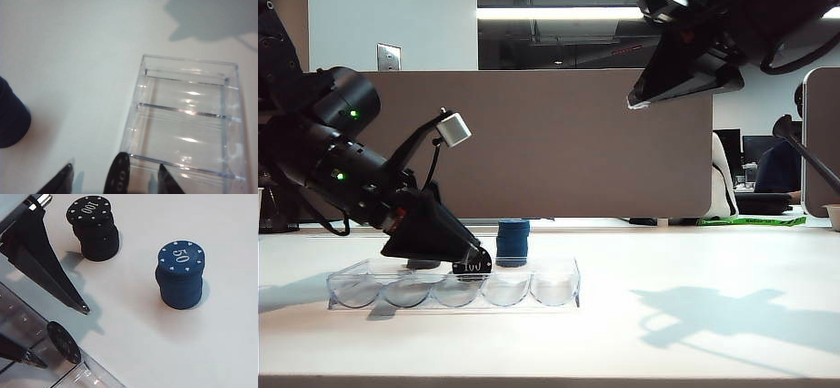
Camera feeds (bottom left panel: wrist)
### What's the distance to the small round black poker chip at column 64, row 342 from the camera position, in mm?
Approx. 305 millimetres.

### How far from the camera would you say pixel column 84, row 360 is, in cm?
Approx. 32.3 centimetres.

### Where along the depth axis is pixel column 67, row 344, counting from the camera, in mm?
Approx. 304 millimetres.

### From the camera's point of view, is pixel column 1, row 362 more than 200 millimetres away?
Yes.

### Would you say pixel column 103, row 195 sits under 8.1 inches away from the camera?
No.

